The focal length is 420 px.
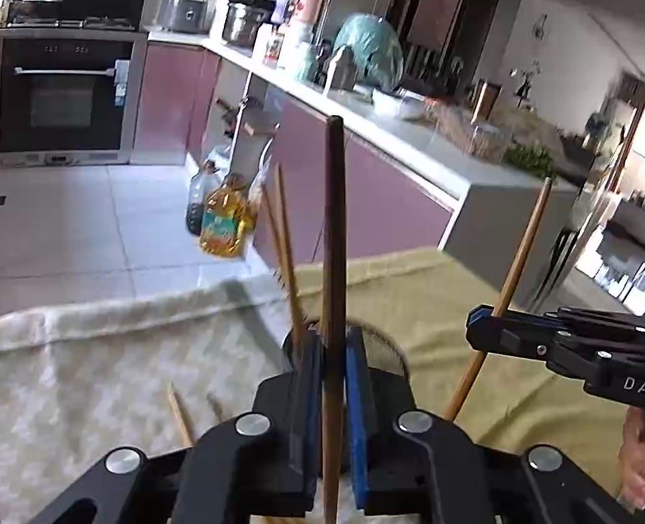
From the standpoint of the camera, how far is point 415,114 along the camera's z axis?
1.16 meters

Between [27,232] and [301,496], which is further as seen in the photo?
[27,232]

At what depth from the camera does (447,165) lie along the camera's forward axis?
0.86 meters

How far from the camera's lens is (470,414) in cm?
38.2

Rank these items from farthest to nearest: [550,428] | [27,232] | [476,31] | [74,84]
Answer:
[476,31], [74,84], [27,232], [550,428]

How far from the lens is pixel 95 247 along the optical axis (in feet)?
5.07

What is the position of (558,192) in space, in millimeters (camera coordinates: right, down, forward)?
(646, -183, 1016)

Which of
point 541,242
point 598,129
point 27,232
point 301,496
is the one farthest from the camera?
point 598,129

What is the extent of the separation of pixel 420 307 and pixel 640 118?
5954mm

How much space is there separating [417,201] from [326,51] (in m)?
0.88

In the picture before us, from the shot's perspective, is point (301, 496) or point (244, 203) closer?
point (301, 496)

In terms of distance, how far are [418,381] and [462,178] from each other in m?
0.52

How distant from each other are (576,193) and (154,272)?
1.51m

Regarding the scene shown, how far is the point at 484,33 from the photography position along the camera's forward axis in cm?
377.6

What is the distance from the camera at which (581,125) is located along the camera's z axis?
4.85m

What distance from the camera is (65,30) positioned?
158.9 centimetres

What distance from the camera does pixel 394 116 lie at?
115.4 cm

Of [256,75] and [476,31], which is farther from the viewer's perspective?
[476,31]

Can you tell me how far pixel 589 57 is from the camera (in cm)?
425.4

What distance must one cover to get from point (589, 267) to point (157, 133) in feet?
13.68

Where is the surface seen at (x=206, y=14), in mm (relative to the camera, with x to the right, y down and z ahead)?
(-691, -1433, 2098)

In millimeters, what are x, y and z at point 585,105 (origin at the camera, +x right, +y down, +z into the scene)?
(3625, -2102, 4697)

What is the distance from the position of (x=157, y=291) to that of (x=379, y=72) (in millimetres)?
1243
